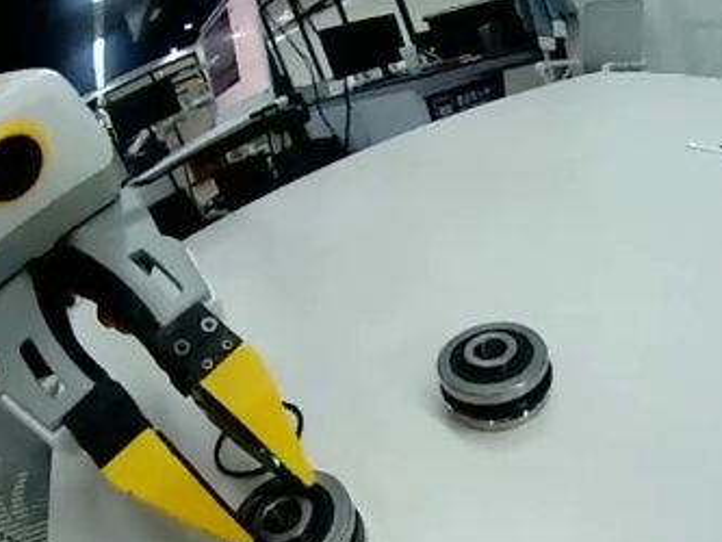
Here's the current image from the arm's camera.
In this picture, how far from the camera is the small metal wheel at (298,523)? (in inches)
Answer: approximately 4.6 in
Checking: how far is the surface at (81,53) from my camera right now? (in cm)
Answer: approximately 378.3 cm
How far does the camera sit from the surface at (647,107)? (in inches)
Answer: approximately 20.8 in
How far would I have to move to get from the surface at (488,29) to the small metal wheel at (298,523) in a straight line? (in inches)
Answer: approximately 104.2 in
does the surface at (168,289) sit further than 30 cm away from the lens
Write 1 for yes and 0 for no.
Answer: 0
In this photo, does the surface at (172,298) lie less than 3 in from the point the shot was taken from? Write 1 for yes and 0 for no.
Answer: 0
